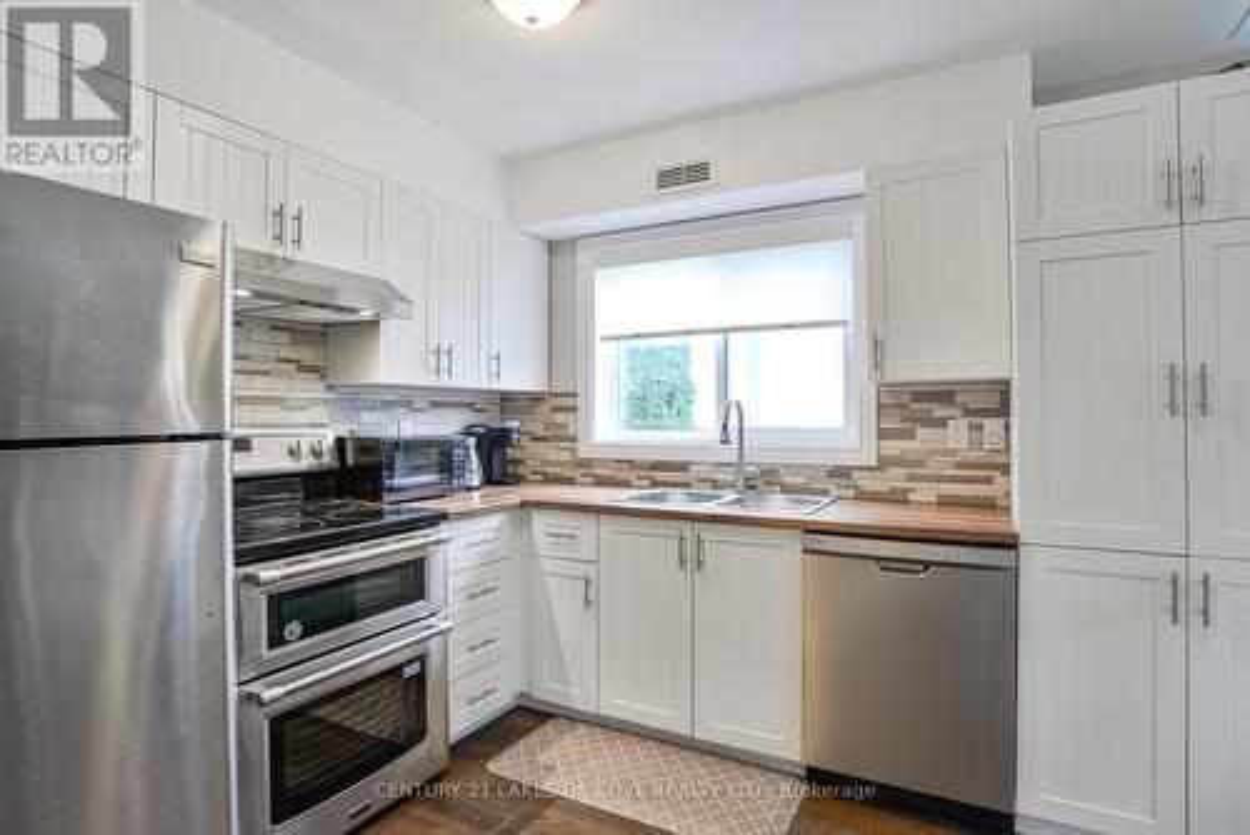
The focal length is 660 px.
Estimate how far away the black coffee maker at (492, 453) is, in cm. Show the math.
Edges: (492, 424), (492, 484)
True size ≈ 31.9 cm
Apparent size = 484 − 424 = 60 px
Depth = focal length × true size ÷ apparent size = 660 × 31.9 ÷ 60 = 350.9 cm
